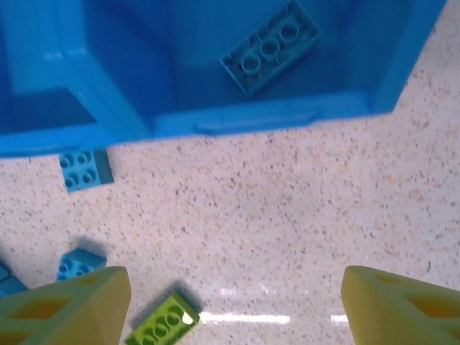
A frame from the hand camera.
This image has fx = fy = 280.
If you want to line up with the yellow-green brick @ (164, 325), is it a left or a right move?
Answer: left
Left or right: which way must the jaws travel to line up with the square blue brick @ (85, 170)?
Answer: left
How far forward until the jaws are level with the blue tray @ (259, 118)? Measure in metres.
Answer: approx. 0.096 m
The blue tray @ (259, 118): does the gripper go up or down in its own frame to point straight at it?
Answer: up
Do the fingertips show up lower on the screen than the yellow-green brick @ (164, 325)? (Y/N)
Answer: N
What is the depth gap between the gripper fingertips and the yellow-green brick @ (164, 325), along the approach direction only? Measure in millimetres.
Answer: approx. 86 mm
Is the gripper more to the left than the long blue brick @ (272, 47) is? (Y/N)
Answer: Y
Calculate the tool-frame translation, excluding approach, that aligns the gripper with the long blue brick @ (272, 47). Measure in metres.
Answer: right: 0.027 m / up: 0.066 m
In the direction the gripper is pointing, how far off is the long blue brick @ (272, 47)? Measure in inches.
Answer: approx. 5.7 in
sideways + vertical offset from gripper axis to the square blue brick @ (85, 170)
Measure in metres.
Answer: left: 0.120 m / down: 0.024 m
